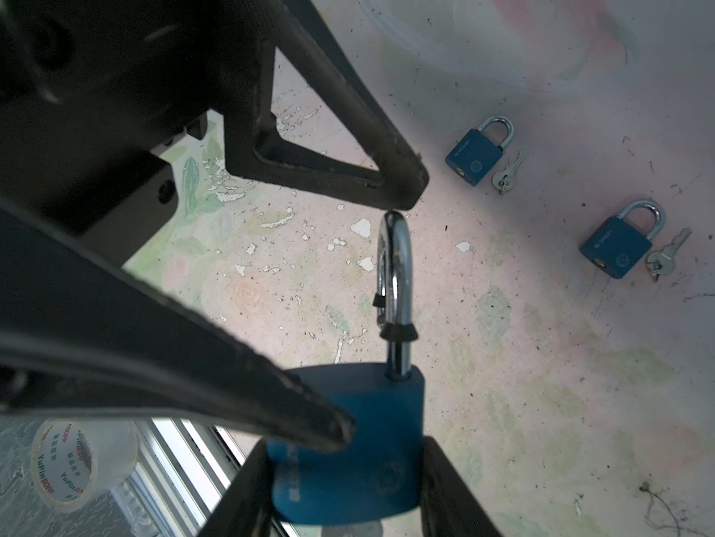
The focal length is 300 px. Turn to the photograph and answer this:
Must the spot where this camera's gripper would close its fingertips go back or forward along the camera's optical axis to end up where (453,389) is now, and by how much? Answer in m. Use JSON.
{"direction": "forward", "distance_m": 0.194}

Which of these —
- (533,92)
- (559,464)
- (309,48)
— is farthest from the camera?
(533,92)

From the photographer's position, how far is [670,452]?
0.256 m

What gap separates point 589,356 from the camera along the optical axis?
0.272 metres

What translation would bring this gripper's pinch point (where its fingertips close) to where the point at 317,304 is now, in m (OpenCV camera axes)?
(-0.036, -0.018, 0.222)

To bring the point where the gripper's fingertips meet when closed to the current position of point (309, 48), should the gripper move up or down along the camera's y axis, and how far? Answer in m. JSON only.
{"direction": "up", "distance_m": 0.105}

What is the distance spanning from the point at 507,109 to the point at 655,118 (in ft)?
0.393

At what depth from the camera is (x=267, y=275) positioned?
32.6 cm

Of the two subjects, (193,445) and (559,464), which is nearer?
(559,464)

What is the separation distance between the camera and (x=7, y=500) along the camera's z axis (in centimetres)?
35.1

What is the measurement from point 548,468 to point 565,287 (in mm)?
149

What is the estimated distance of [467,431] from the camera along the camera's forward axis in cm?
28.0

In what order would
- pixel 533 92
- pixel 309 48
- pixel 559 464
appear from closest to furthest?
1. pixel 309 48
2. pixel 559 464
3. pixel 533 92

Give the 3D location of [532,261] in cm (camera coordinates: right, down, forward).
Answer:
(15.9, -0.5, 28.7)

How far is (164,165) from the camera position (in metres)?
0.091

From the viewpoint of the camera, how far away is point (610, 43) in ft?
0.977

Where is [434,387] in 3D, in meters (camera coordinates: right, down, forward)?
(0.072, 0.106, 0.288)

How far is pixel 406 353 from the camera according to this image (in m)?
0.082

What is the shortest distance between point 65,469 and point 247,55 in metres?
0.463

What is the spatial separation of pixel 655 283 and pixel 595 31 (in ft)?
0.725

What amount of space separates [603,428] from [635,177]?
0.674 ft

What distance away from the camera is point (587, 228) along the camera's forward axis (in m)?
0.283

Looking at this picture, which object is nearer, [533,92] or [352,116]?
[352,116]

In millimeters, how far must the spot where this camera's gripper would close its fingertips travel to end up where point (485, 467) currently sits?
247

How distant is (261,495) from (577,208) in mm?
324

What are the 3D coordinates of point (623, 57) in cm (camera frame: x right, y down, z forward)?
(23.8, -17.8, 29.5)

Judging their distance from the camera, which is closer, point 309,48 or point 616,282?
point 309,48
